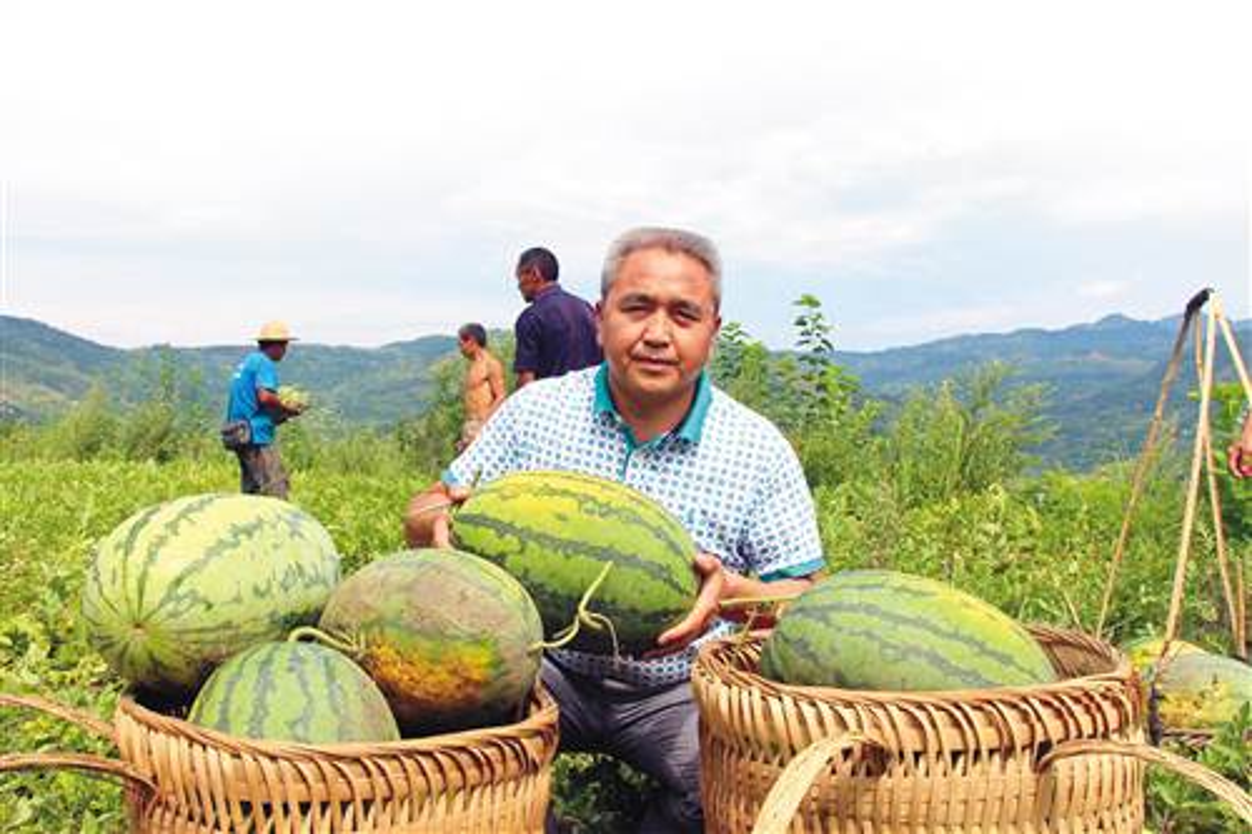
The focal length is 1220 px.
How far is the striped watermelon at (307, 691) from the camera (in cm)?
186.5
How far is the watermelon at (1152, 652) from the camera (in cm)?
389.7
